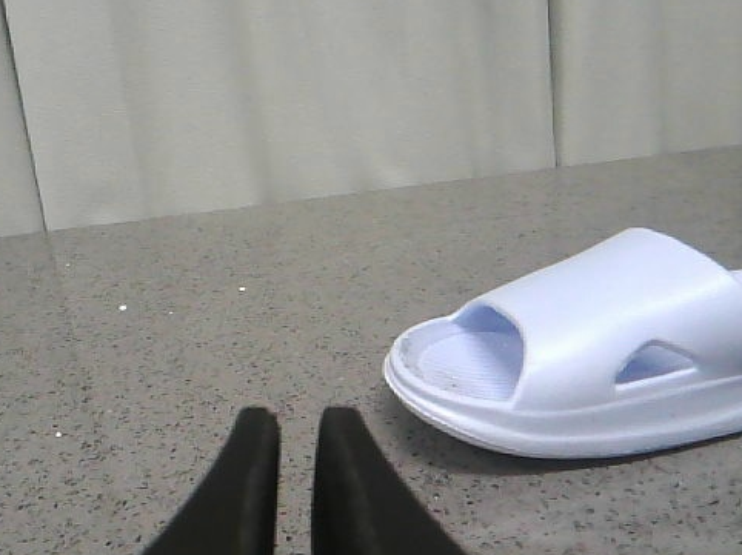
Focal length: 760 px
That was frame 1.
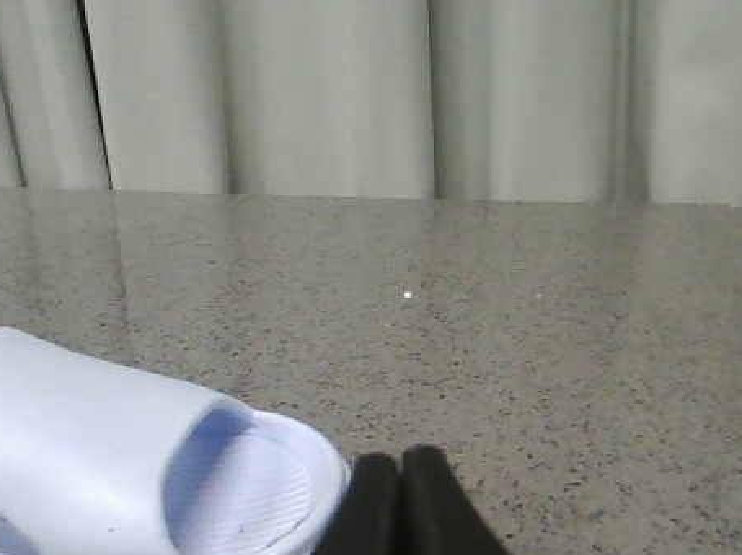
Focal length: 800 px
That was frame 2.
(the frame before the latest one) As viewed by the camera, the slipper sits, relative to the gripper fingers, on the right.
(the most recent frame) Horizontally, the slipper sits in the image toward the left.
